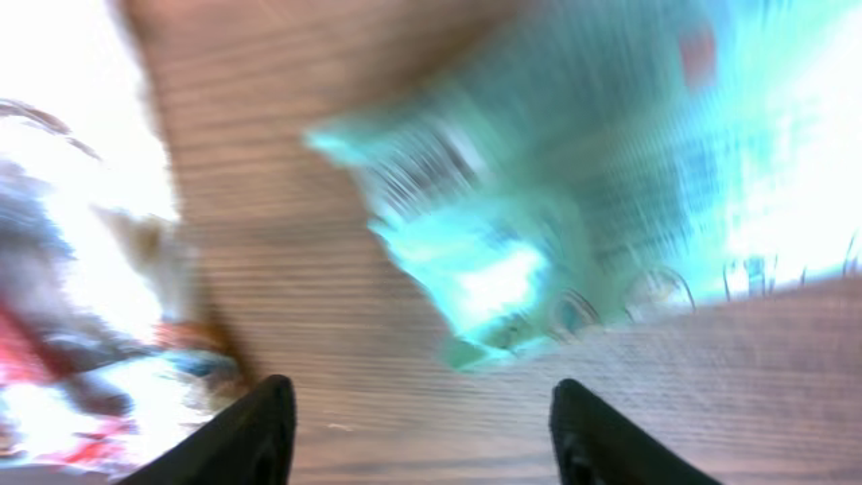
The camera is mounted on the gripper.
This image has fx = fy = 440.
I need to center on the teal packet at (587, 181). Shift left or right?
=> right
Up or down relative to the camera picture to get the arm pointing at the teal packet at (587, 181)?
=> up
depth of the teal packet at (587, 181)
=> 0.109 m
